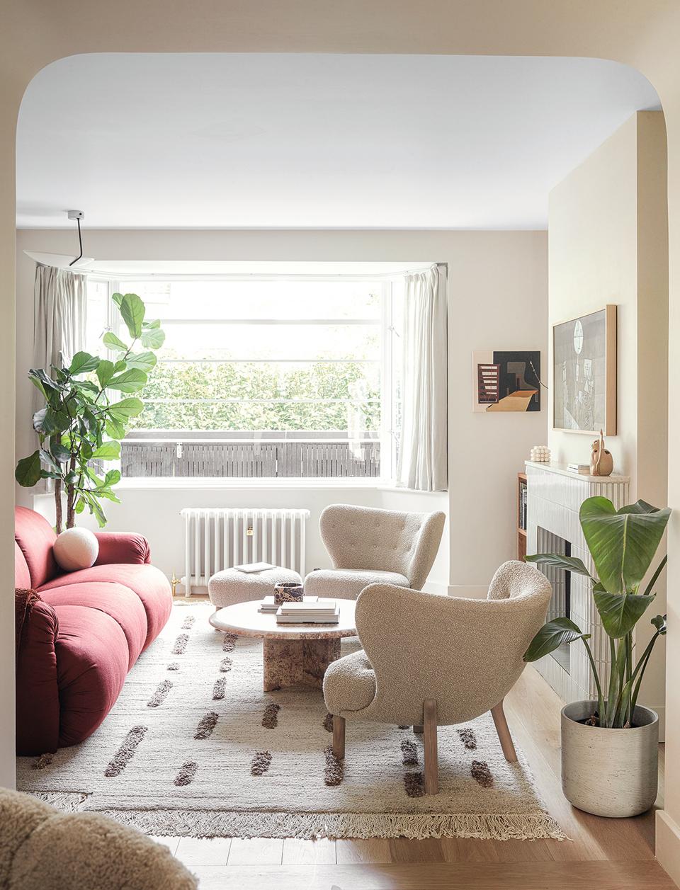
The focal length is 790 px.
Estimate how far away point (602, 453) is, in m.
3.46
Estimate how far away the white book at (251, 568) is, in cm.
523.0
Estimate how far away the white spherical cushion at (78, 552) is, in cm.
483.6
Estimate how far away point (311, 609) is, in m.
3.82
